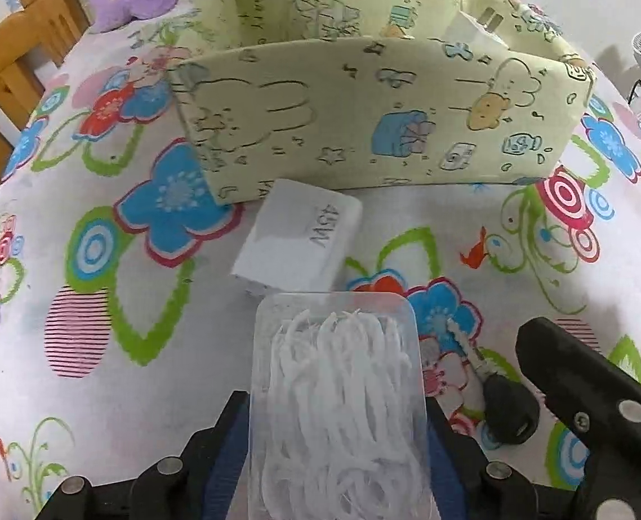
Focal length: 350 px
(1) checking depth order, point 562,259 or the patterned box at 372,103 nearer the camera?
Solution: the patterned box at 372,103
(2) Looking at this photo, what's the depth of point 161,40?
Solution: 29.1 cm
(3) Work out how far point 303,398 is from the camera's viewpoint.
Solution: 10.7 cm
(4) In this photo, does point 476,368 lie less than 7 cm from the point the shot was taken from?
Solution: no
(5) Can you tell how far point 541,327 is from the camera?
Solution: 8.0 cm
